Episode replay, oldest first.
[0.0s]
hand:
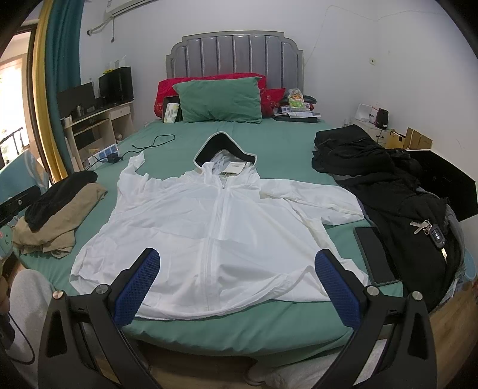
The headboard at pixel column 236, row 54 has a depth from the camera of 143.7 cm.
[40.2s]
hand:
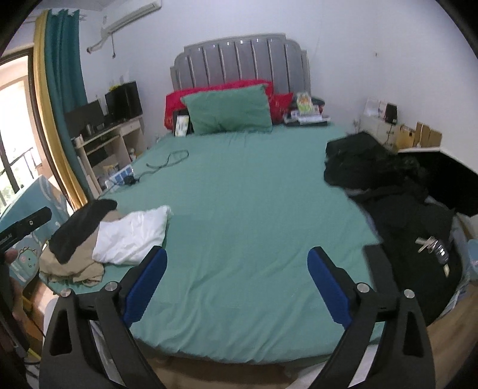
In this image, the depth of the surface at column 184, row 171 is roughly 84.3 cm.
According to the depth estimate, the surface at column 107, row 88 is 161.1 cm from the camera.
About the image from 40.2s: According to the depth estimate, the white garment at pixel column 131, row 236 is 48.4 cm from the camera.
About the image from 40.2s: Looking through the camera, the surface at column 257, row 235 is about 46.8 cm away.
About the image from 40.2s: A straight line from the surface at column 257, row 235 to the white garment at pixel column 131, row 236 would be 37.1 cm long.
